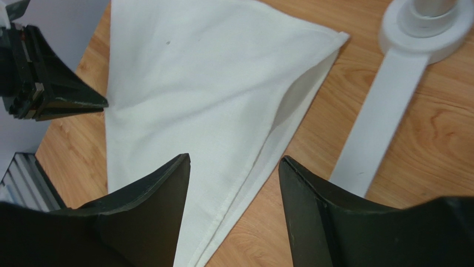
Would you say the handle at pixel (404, 66) is left or right of the gripper?
=> right
Give the lateral move that would center the gripper on the white pole stand at pixel (420, 39).
=> right: 14.1 cm
Is the white napkin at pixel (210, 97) rightward of where the gripper currently is?
=> no
Determine the axial distance between the fingertips and the white pole stand at pixel (420, 39).
=> 8.6 cm
Along the approach direction, how far is the handle at pixel (404, 66) past the fingertips?
=> 7.8 cm
How far does the hand need to go straight ahead to be even with the white napkin?
=> 13.7 cm
